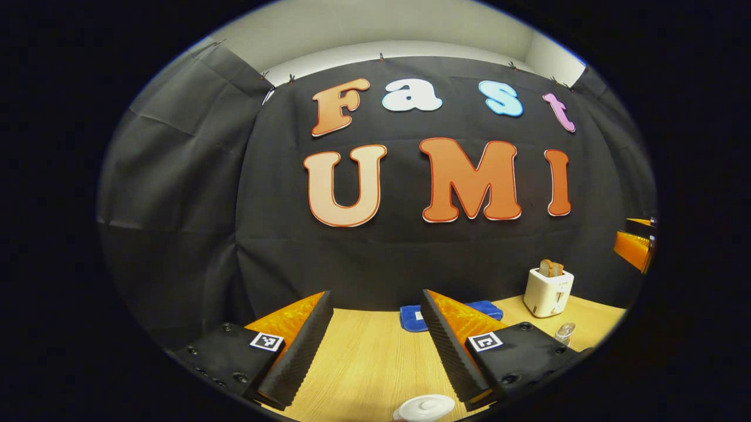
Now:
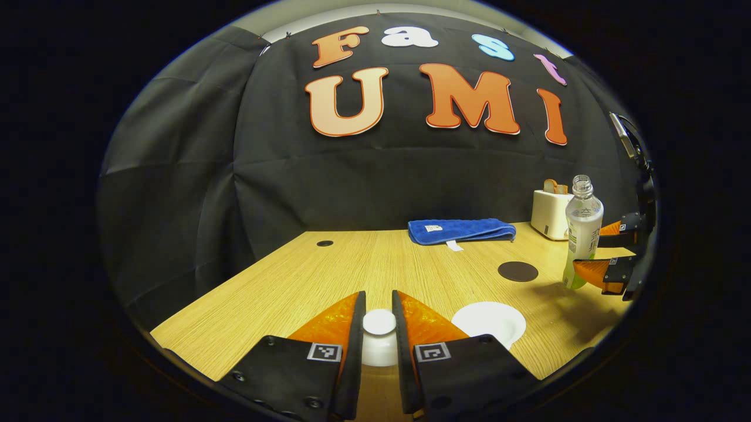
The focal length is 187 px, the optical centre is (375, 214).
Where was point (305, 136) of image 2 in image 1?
[304, 219]
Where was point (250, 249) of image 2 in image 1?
[251, 312]
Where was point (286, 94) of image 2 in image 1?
[285, 165]
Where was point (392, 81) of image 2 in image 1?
[391, 164]
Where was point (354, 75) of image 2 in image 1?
[352, 153]
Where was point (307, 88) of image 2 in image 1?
[306, 163]
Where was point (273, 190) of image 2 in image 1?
[273, 266]
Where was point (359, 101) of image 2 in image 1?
[356, 188]
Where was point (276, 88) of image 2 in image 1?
[277, 160]
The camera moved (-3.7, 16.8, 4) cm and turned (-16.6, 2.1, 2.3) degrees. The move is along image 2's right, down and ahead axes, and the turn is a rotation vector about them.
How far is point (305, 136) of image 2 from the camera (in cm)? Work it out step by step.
Match in image 1: (304, 219)
Lens distortion: too large to triangulate
Depth by eye ≈ 59.7 cm
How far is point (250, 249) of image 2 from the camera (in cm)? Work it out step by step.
Match in image 1: (251, 312)
Lens distortion: too large to triangulate
Depth by eye ≈ 67.7 cm
